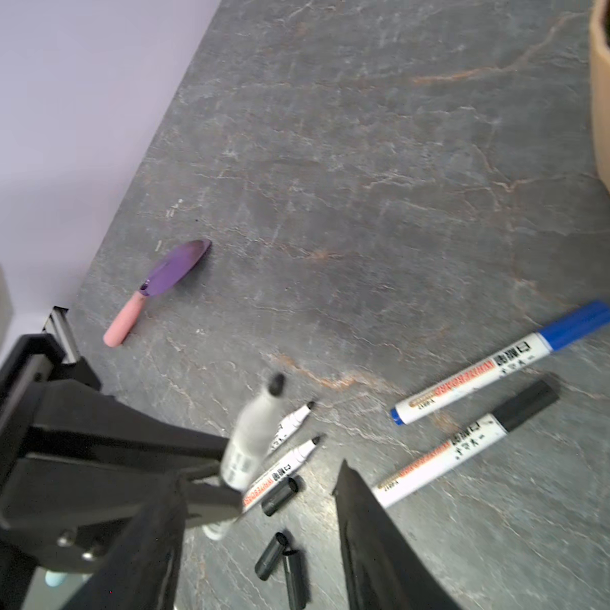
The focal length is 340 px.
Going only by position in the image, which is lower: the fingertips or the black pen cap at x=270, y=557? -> the black pen cap at x=270, y=557
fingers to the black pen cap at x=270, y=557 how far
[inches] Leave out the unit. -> 9.5
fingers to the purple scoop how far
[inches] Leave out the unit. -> 14.3
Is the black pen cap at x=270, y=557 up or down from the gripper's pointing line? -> down
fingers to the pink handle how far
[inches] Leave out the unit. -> 17.4
